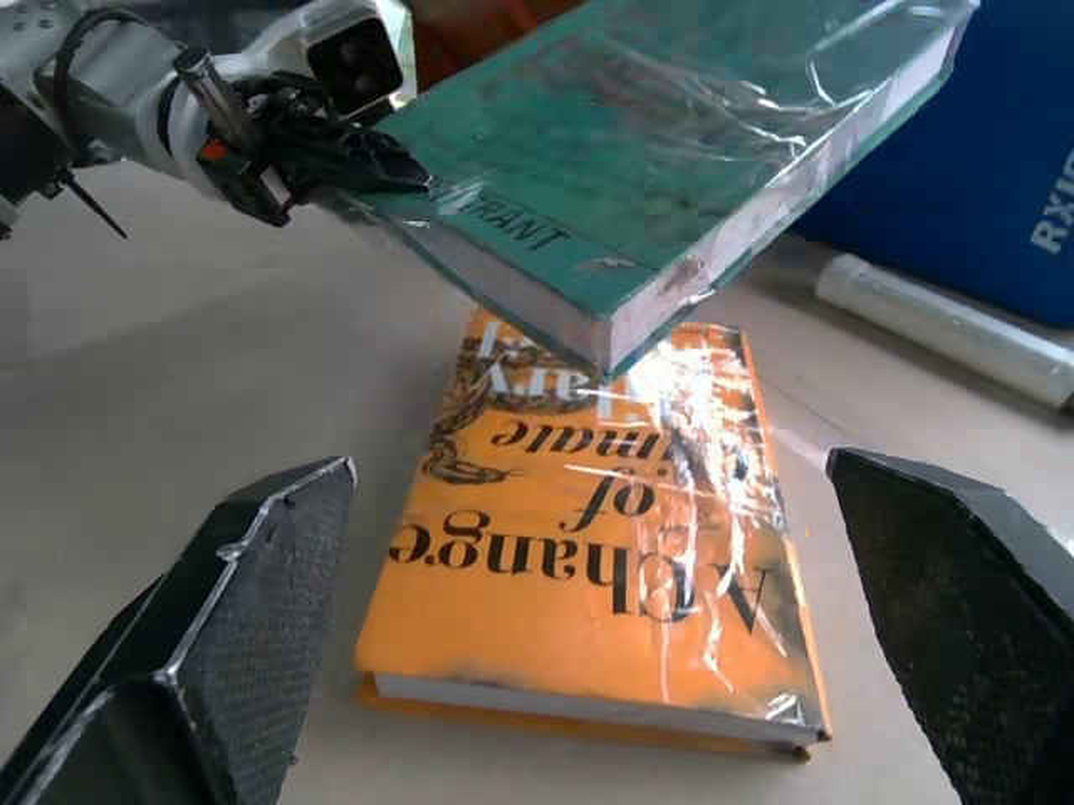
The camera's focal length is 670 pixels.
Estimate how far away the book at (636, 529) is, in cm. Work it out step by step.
Real size ≈ 14.8 cm
Edge pixels: (406, 508), (789, 544)
Size in pixels = √((789 - 406)² + (544 - 508)²) = 385 px
Distance from the camera = focal length × real size / size in pixels = 670 × 14.8 / 385 = 25.8 cm
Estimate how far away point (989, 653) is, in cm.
6.6
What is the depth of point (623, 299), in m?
0.194
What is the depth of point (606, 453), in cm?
28.4
